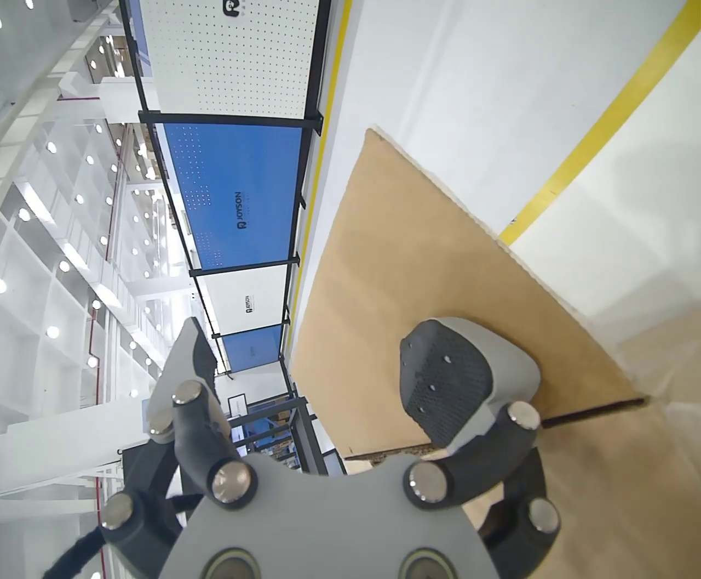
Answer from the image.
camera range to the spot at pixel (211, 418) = 73 millimeters
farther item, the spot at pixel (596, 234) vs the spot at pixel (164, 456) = The spot at pixel (596, 234)
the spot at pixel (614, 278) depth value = 174 millimeters
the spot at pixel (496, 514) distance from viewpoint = 69 millimeters
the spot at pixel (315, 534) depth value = 50 millimeters
